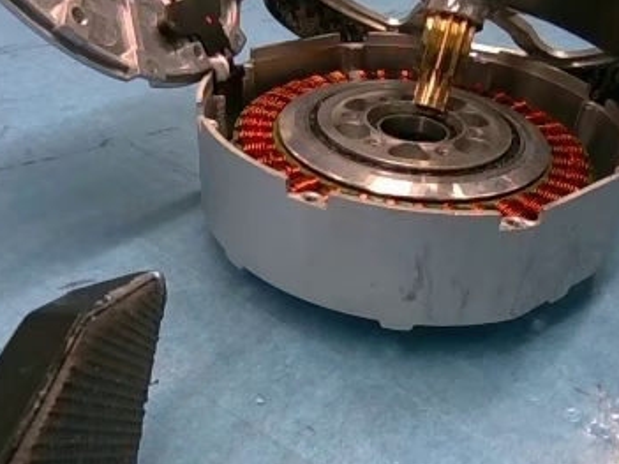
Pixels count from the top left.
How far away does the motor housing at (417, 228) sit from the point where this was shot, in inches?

about 5in

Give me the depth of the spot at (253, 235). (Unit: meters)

about 0.13m

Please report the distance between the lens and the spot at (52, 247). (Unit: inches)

about 6in

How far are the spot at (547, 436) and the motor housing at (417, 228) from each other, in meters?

about 0.04m

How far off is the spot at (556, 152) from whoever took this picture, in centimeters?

about 15cm

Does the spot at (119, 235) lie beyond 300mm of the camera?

no

